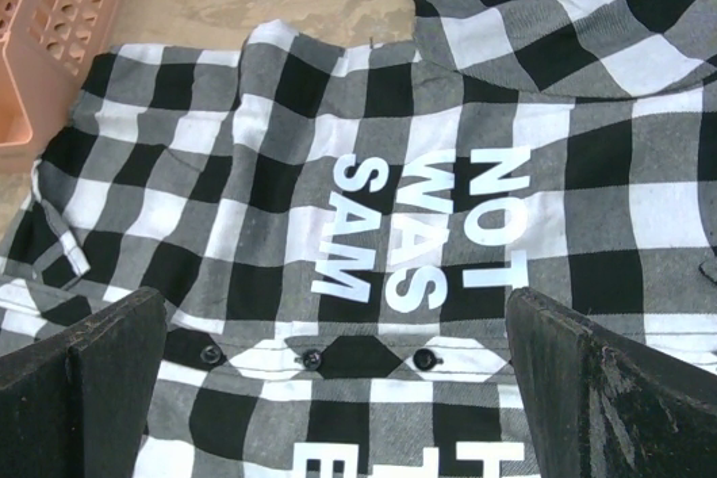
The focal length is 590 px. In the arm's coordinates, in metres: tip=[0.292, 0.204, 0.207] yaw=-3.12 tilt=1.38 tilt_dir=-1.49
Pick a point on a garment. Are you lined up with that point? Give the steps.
Garment: pixel (567, 148)
Going straight down, the gripper lands at: (455, 424)
Gap right in the picture ≈ 0.081 m
Gap up in the picture ≈ 0.147 m
Picture right, in the arm's axes = (cos(yaw), sin(yaw)) = (cos(-3.12), sin(-3.12)) = (-1.000, -0.022)
Picture up, in the arm's axes = (-sin(yaw), cos(yaw)) = (0.022, -1.000)
Move = gap right × picture right + gap up × picture up = 0.081 × (-1.000, -0.022) + 0.147 × (0.022, -1.000) = (-0.078, -0.149) m
Target = tip + move = (0.292, 0.204) + (-0.078, -0.149) = (0.214, 0.055) m
Distance to move = √((-0.078)² + (-0.149)²) = 0.168 m
Lined up (within 0.02 m)? 0.168 ≥ 0.02, so no
